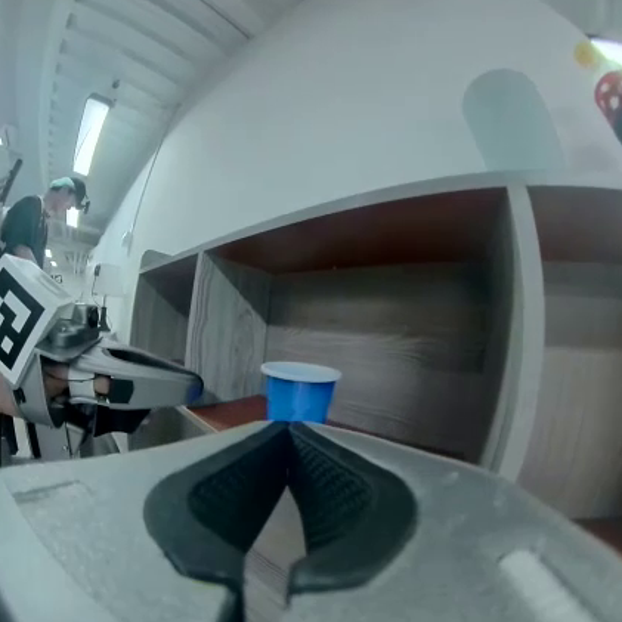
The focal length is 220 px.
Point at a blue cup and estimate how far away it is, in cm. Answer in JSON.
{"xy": [299, 392], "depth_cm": 17.6}
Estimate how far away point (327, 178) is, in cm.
33.4
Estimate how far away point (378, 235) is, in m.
0.182
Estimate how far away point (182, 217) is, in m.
0.697
